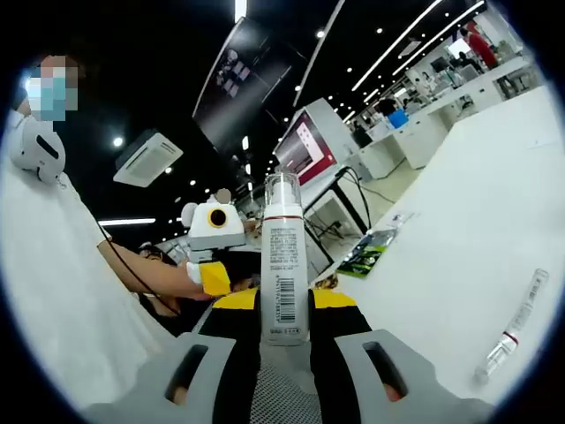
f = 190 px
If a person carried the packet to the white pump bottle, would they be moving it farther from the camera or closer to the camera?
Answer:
closer
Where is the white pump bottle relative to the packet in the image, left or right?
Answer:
left
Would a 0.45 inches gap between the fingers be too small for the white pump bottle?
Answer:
yes
